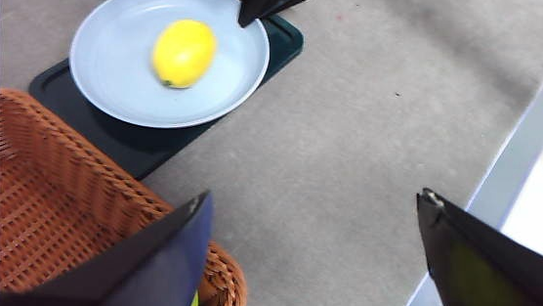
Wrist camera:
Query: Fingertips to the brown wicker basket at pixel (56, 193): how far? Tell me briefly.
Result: About 13.6 inches straight-line.
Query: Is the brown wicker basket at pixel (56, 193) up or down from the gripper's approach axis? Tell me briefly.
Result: Move the gripper down.
